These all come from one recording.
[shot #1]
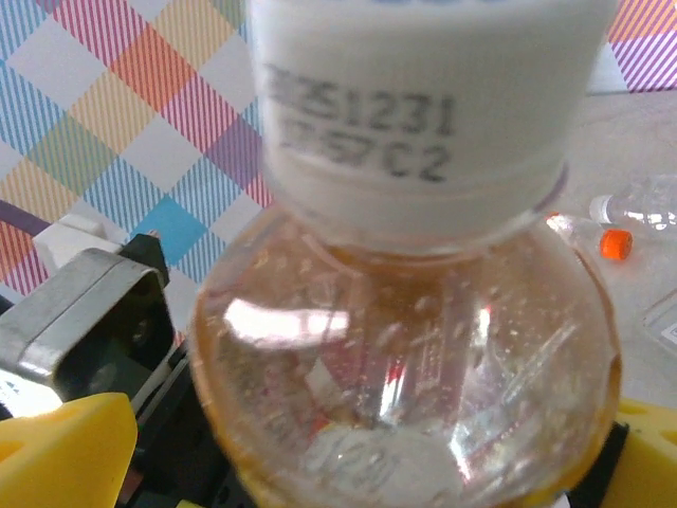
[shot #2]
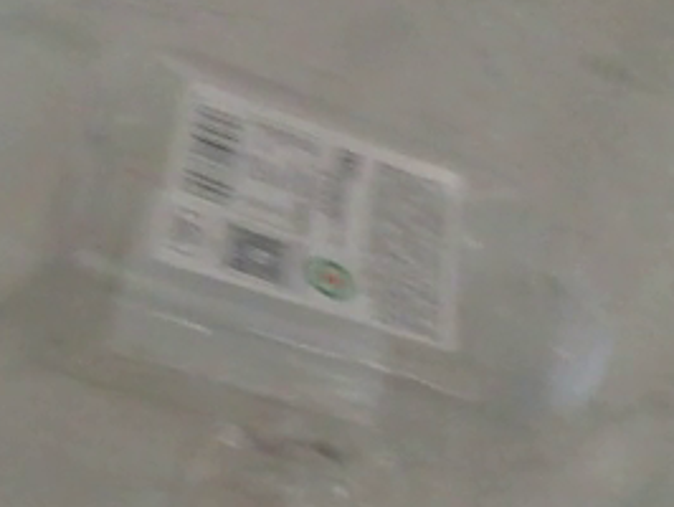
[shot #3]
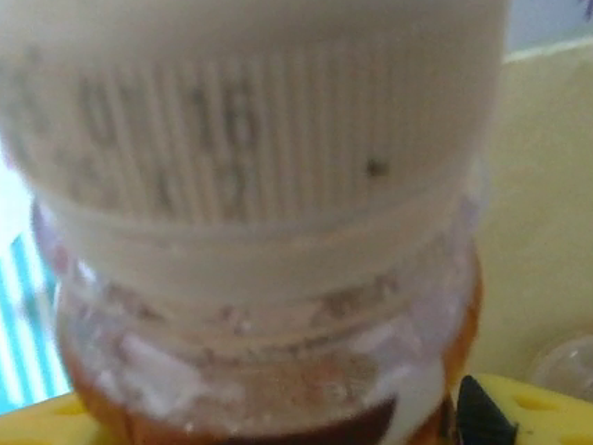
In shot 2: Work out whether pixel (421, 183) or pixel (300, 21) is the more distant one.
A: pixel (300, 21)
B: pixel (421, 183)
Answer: A: pixel (300, 21)
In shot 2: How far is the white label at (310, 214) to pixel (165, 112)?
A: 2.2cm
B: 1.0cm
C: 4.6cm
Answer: C: 4.6cm
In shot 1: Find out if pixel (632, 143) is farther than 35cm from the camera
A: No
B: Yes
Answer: B: Yes
